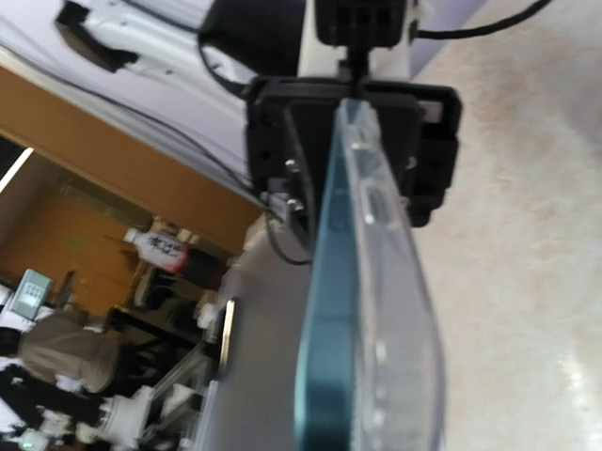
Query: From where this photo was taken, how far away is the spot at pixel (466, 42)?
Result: The depth is 0.603 meters.
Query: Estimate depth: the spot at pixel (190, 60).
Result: Close to 0.370 meters.
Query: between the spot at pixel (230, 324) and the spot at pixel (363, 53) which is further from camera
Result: The more distant is the spot at pixel (230, 324).
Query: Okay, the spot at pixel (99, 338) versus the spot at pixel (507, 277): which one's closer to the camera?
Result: Should be the spot at pixel (507, 277).
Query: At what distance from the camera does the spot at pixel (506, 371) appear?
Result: About 0.320 meters.
